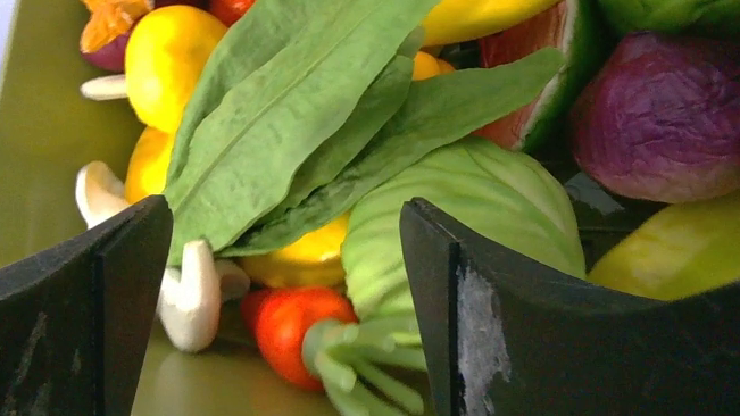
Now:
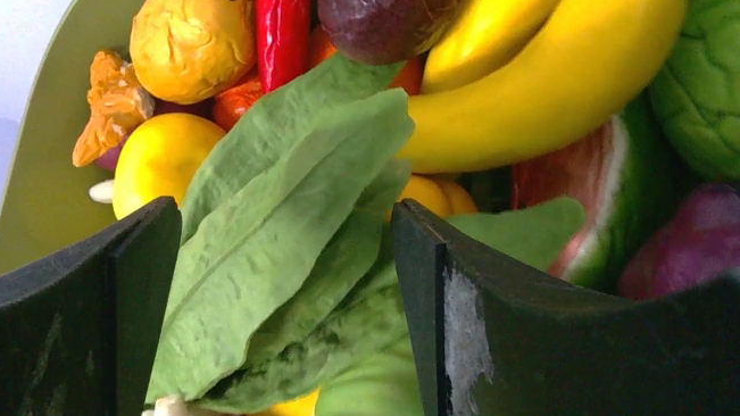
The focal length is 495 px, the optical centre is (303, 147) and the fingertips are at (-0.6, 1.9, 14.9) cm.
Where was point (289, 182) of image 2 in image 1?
[329, 41]
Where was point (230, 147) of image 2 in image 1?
[245, 29]
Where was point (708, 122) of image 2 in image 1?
out of view
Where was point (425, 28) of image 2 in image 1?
out of view
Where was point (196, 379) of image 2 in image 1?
[230, 224]
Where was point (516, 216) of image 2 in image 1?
[508, 67]
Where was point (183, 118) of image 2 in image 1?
[188, 10]
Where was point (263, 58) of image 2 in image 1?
out of view
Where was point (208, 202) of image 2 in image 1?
[223, 81]
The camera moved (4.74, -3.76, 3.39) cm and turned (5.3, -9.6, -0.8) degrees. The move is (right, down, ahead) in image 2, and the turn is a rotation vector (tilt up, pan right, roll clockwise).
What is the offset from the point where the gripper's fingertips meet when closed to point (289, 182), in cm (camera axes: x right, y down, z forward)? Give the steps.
Match in image 1: (329, 41)
Lens distortion: small
Corrected for the turn = (329, 41) rotated by (-5.3, 9.6, 0.8) degrees = (414, 87)
Parallax in x = 414 − 289 = 125 px
Pixels from centre = 414 − 303 = 111 px
Depth = (focal length × move right − pixels from centre × move ahead) / parallax = (495 × 4.74 − 111 × 3.39) / 125 = (2346.3 − 376.29) / 125 = 1970.01 / 125 = 15.8 cm
Right of the camera = (x − centre x) × depth / focal length = (289 − 303) × 15.8 / 495 = -0.4 cm
Down from the camera = (y − centre y) × depth / focal length = (182 − 147) × 15.8 / 495 = 1.1 cm
From the fingertips = (right, down, depth) − fingertips = (-0.4, 1.1, 15.8) − (-0.6, 1.9, 14.9) = (0.2, -0.8, 0.9) cm
Between the fingers? maybe
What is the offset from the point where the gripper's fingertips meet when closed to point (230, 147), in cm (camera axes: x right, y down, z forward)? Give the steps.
Match in image 1: (245, 29)
Lens distortion: small
Corrected for the turn = (245, 29) rotated by (-5.3, 9.6, 0.8) degrees = (330, 77)
Parallax in x = 330 − 230 = 100 px
Pixels from centre = 330 − 303 = 27 px
Depth = (focal length × move right − pixels from centre × move ahead) / parallax = (495 × 4.74 − 27 × 3.39) / 100 = (2346.3 − 91.53) / 100 = 2254.77 / 100 = 22.5 cm
Right of the camera = (x − centre x) × depth / focal length = (230 − 303) × 22.5 / 495 = -3.3 cm
Down from the camera = (y − centre y) × depth / focal length = (147 − 147) × 22.5 / 495 = 0.0 cm
From the fingertips = (right, down, depth) − fingertips = (-3.3, 0.0, 22.5) − (-0.6, 1.9, 14.9) = (-2.7, -1.9, 7.6) cm
Between the fingers? no
